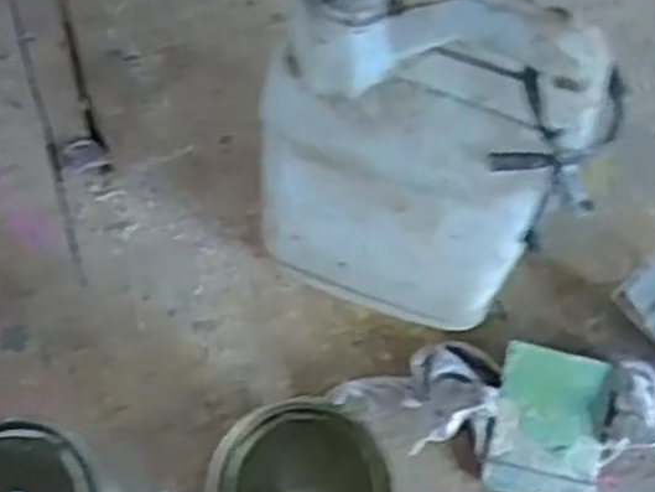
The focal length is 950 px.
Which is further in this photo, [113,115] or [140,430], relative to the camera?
[113,115]

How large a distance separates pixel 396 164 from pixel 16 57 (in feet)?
1.406

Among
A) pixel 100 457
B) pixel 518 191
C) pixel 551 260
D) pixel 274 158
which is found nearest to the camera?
pixel 518 191

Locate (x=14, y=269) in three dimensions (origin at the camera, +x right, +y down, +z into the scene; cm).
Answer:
(-24.3, 1.8, 73.3)

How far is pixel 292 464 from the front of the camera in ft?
1.937

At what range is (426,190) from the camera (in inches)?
21.03

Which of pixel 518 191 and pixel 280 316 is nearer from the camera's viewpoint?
pixel 518 191

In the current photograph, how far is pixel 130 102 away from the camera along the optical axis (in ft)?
2.629

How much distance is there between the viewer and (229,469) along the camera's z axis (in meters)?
0.561

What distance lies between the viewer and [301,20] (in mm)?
498

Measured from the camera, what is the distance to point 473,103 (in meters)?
0.509

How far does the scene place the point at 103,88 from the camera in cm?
80.6

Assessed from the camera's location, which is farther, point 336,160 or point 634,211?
point 634,211

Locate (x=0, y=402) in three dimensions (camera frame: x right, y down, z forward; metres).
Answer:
(-0.237, 0.113, 0.687)

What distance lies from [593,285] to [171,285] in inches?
13.07

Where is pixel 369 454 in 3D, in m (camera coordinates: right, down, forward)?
(0.025, 0.125, 0.572)

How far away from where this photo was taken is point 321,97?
505 millimetres

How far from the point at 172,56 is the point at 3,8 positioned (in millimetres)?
157

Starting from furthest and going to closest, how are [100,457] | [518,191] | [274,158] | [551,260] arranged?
1. [551,260]
2. [100,457]
3. [274,158]
4. [518,191]

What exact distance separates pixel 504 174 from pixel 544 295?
276 millimetres

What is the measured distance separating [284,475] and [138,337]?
19.4 cm

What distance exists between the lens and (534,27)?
1.504 feet

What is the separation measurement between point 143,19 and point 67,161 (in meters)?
0.160
